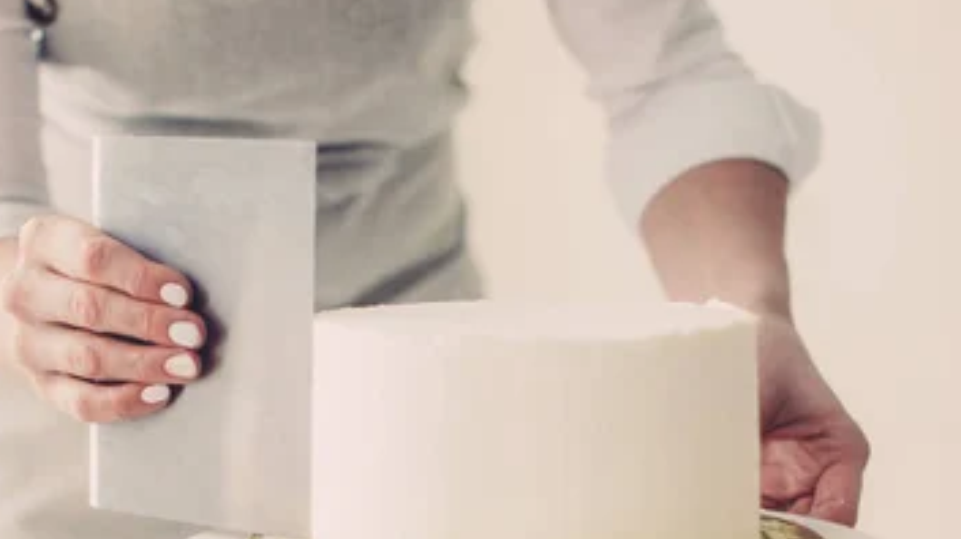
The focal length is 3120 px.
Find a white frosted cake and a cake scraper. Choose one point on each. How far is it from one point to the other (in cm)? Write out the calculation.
White frosted cake: pixel (534, 439), depth ≈ 112.6 cm
Cake scraper: pixel (246, 319), depth ≈ 122.5 cm
Gap across the image ≈ 12.0 cm
Depth gap = 122.5 - 112.6 = 9.9 cm
Total distance = sqrt(gap across the image^2 + depth gap^2) = sqrt(12.0^2 + 9.9^2) = 15.6 cm
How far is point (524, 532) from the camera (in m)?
1.13
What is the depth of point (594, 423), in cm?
112.6
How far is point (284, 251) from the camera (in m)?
1.21
